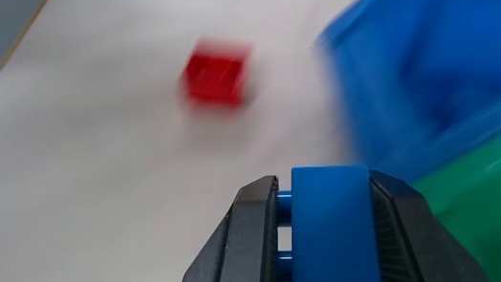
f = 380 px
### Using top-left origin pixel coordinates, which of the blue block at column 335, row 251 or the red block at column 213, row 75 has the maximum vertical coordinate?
the blue block

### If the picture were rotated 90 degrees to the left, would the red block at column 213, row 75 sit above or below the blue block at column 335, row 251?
below

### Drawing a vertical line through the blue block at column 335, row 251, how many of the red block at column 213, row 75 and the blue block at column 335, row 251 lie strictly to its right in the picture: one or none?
none

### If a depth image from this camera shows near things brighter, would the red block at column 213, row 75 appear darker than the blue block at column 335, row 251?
yes

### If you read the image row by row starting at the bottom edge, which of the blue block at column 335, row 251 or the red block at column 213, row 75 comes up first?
the blue block

